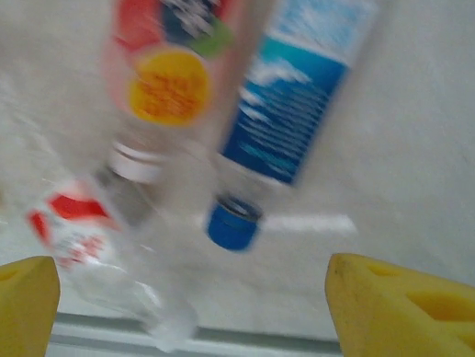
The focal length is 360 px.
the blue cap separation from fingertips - 4in
